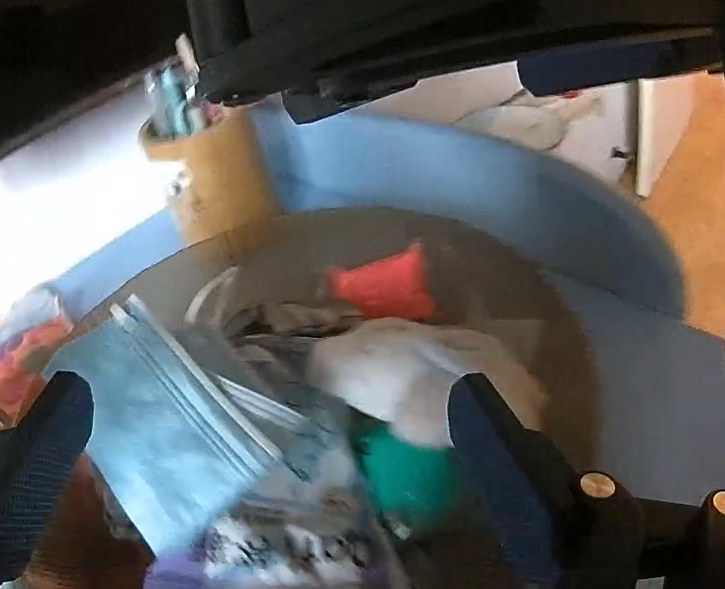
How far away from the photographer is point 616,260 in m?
0.295

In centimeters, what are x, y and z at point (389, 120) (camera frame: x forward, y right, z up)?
(39.7, 2.4, 13.9)

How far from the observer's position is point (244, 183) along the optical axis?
0.394 m

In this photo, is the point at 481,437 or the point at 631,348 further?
the point at 631,348

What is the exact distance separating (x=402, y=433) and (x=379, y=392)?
1.7 cm

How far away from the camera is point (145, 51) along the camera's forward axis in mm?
351

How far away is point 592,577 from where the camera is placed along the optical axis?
0.059 m

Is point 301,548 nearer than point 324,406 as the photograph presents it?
Yes

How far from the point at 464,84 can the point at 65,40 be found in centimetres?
68.1

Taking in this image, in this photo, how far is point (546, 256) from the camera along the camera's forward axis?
0.322 m

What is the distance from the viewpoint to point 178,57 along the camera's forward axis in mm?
363

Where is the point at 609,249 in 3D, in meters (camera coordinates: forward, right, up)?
(0.304, 0.161, 0.024)

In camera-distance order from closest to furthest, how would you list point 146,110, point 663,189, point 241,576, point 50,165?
point 241,576, point 50,165, point 146,110, point 663,189

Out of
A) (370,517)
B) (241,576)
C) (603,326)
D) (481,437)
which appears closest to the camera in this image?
(481,437)

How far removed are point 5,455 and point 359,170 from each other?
41.5 cm

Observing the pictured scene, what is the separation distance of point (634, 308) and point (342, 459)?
0.190 metres

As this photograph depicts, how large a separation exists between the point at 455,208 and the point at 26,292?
0.392 metres

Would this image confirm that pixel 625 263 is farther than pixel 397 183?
No

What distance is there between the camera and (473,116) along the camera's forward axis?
2.660 ft

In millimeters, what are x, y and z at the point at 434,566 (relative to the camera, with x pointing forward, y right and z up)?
(179, 32, -105)

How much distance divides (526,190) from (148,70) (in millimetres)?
307

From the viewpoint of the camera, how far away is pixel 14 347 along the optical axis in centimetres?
33.5

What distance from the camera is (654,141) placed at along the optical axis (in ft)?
5.124
